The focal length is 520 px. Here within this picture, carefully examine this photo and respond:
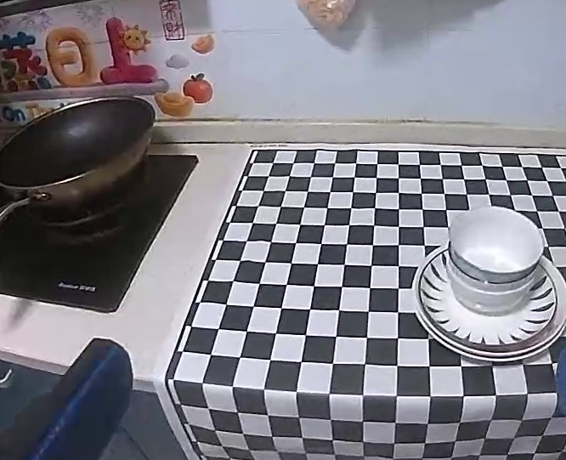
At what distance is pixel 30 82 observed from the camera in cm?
113.8

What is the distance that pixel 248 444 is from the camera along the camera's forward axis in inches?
28.21

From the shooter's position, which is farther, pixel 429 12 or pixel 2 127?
pixel 2 127

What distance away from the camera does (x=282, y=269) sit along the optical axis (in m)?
0.808

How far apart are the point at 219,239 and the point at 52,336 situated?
326 mm

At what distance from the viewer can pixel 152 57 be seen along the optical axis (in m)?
1.045

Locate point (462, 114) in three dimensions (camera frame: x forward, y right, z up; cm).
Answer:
(98.8, 36.2, 23.2)

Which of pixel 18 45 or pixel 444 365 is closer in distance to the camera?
pixel 444 365

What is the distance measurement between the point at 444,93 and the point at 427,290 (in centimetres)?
46.7

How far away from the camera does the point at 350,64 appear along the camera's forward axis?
0.971 metres

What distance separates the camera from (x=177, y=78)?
106.9 cm

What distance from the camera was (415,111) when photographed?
1009mm

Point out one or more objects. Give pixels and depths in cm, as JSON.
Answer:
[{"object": "wok", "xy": [74, 148], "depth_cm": 99.7}, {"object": "stove", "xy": [31, 241], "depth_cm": 92.0}]

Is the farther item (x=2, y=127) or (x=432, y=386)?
(x=2, y=127)

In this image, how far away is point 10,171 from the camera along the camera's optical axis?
0.885 m

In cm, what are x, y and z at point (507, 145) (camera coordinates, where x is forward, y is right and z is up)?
(99.4, 46.4, 17.1)

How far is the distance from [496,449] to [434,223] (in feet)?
1.268

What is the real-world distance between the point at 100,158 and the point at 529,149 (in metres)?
0.877
